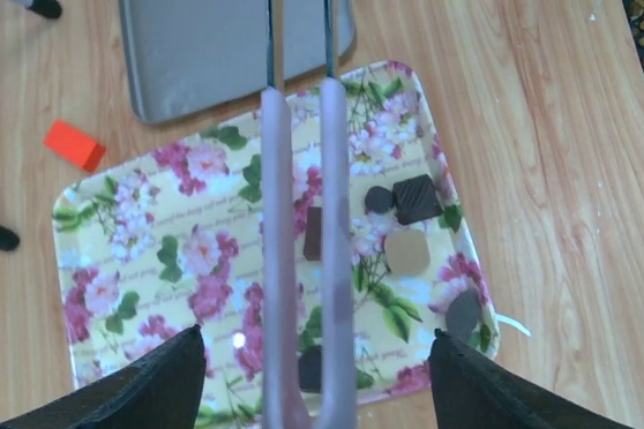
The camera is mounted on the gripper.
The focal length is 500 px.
### you're the gripper. is the plain grey metal tray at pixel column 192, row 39 less than 570 mm from your fingertips?
Yes

